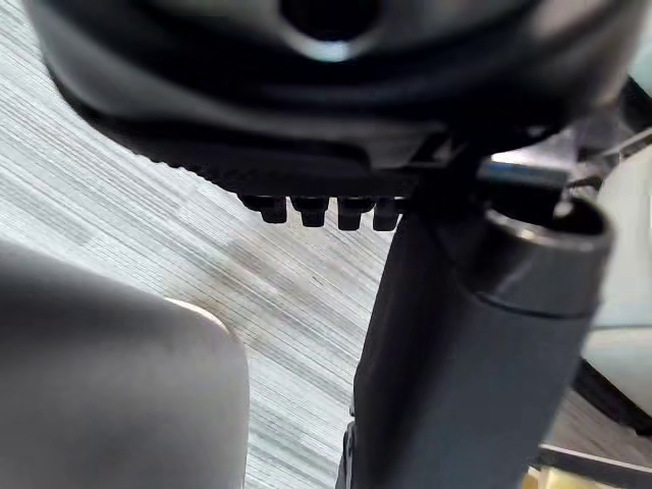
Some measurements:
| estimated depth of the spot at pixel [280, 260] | 24.5in |
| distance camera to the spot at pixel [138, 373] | 5.1in |
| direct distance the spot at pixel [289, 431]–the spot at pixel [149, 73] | 25.0in |
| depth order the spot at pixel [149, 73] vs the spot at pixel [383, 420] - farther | The spot at pixel [383, 420] |
